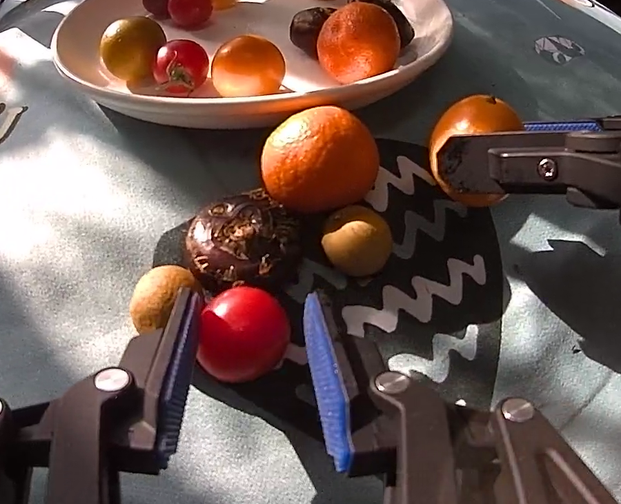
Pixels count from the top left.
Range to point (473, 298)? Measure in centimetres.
15.8

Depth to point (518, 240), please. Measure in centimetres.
17.4

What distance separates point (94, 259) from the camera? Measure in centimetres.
15.4

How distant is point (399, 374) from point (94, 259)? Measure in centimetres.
12.6

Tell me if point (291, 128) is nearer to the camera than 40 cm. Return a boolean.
True

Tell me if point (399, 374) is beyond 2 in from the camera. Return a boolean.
True

